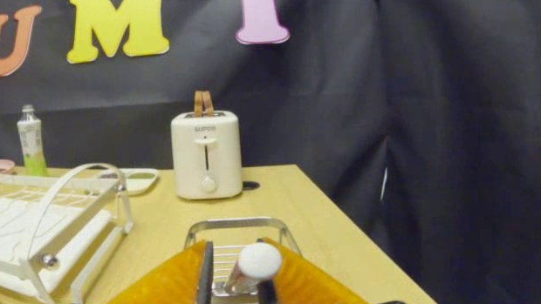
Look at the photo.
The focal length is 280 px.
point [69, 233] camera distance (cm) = 19
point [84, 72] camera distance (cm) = 68
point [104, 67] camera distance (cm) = 69
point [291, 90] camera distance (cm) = 82
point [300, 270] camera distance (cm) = 12
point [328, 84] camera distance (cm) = 84
